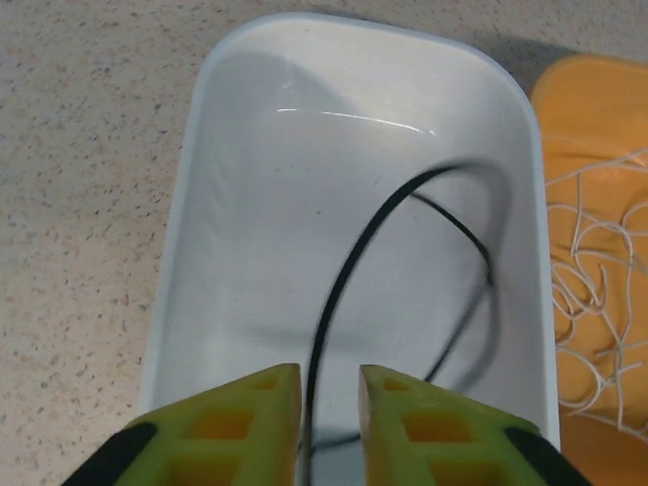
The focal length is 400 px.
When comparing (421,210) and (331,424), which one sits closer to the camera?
(331,424)

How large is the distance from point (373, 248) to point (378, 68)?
0.099m

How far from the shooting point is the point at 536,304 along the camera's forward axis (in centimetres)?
17.2

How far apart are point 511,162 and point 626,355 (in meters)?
0.153

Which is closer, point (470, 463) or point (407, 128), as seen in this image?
point (470, 463)

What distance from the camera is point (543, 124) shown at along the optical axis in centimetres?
25.6

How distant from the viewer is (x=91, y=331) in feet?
0.647

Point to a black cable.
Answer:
(351,255)

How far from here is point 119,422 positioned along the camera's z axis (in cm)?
19.0

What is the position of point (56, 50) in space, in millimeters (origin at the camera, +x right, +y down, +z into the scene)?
(-156, -112, 228)

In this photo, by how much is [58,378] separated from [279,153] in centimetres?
16.3

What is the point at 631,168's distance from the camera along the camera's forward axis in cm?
27.4

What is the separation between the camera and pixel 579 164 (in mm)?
271

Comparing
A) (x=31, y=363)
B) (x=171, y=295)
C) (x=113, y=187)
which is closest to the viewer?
(x=171, y=295)

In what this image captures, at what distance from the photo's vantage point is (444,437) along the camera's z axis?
7.1 centimetres

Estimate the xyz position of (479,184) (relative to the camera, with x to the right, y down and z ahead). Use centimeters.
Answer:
(8.7, -3.2, 22.0)

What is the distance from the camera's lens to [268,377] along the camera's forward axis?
0.082 metres

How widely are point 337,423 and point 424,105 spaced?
183 millimetres
